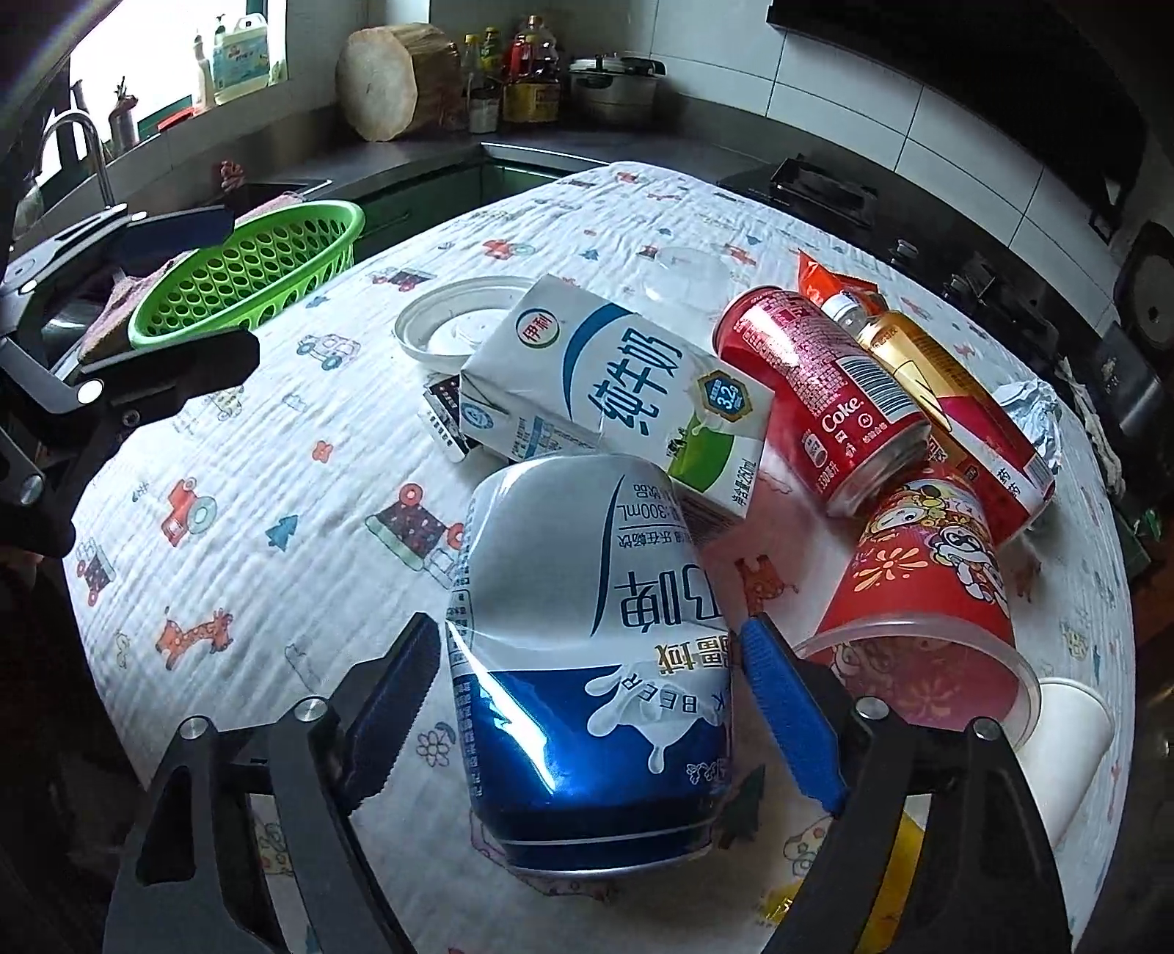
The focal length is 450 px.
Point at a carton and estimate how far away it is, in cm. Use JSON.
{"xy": [572, 372], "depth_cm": 14.7}
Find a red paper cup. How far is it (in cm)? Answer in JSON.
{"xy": [915, 630], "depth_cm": 8.1}
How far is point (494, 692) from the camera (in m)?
0.10
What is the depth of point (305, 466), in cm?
18.3
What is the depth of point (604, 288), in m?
0.28
